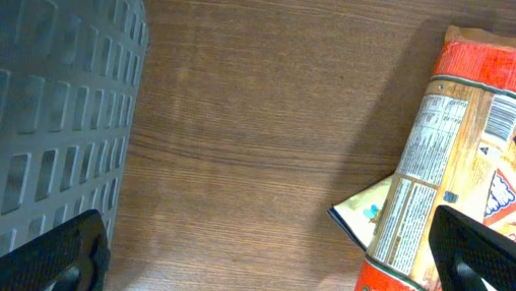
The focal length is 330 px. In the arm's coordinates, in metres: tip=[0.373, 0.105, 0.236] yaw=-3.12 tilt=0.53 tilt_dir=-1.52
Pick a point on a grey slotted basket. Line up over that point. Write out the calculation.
Grey slotted basket: at (47, 36)
Spot straight below the gripper: (272, 160)
Offset right in the picture ≈ -0.122 m
Offset up in the picture ≈ 0.079 m
Picture right, in the arm's axes = (cos(yaw), sin(yaw)) = (cos(-3.12), sin(-3.12)) = (-1.000, -0.022)
Picture up, in the arm's axes = (-sin(yaw), cos(yaw)) = (0.022, -1.000)
Move = offset right * picture right + offset up * picture up = -0.122 * (-1.000, -0.022) + 0.079 * (0.022, -1.000) = (0.124, -0.076) m
Goal = tip + move = (0.373, 0.105) + (0.124, -0.076) = (0.497, 0.029) m
Distance to move = sqrt(0.124^2 + (-0.076)^2) = 0.145 m
Lined up to begin with (within 0.02 m)? 0.145 >= 0.02, so no
